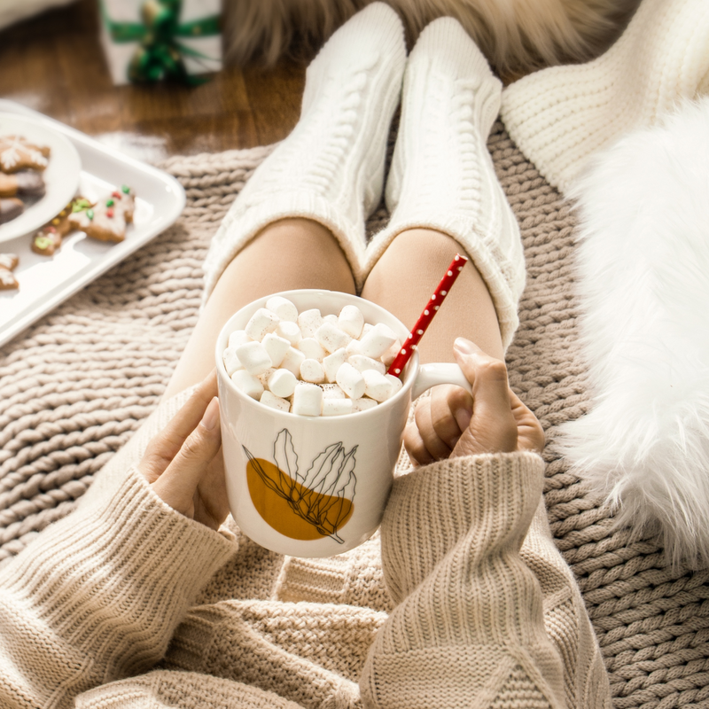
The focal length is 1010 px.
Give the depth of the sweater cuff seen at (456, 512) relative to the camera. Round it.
0.50 m
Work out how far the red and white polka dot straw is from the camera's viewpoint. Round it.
0.47 m
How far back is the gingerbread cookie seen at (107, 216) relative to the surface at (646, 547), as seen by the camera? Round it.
0.18 m
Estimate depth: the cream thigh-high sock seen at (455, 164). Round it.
0.78 m
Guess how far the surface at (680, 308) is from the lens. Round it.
0.60 m
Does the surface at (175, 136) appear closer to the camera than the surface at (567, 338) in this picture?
No
